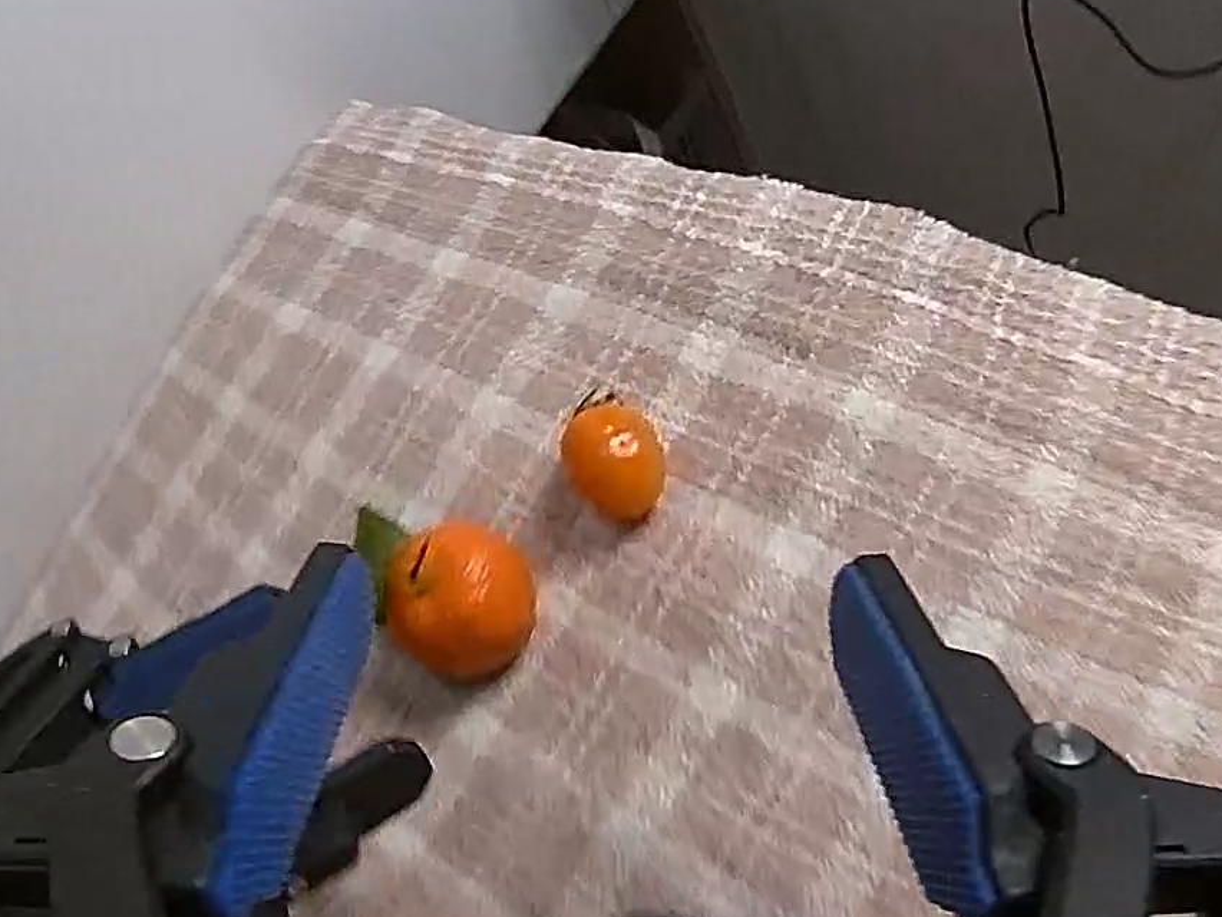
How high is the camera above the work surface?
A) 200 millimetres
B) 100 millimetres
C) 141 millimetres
A) 200 millimetres

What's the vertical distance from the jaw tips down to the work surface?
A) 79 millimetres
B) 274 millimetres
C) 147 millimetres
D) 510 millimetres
A) 79 millimetres

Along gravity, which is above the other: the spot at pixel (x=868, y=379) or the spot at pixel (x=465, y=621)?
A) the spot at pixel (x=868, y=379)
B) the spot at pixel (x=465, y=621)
B) the spot at pixel (x=465, y=621)

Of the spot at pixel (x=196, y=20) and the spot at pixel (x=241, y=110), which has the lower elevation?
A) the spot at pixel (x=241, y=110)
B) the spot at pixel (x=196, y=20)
A) the spot at pixel (x=241, y=110)

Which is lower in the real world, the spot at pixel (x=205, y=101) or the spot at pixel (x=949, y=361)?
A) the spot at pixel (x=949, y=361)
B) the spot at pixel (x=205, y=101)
A) the spot at pixel (x=949, y=361)

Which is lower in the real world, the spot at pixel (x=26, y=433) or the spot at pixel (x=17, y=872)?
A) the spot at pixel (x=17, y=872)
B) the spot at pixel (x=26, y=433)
B) the spot at pixel (x=26, y=433)

